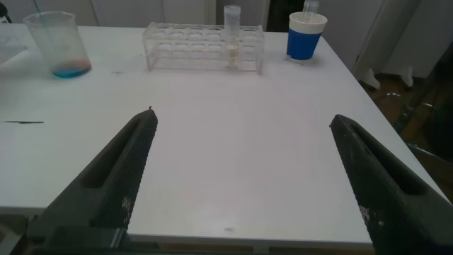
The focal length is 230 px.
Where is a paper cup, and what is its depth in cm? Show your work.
Pixel: (306, 32)
Endpoints: (288, 36), (319, 38)
Span in pixels = sqrt((319 - 288)**2 + (38 - 36)**2) = 31 px
True span ~ 6.3 cm
Distance from the camera = focal length * true span / span in pixels = 230 * 6.3 / 31 = 46.7 cm
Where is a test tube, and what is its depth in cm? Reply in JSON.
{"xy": [233, 42], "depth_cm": 45.3}
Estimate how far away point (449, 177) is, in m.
1.147
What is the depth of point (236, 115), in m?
0.377
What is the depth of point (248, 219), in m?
0.248
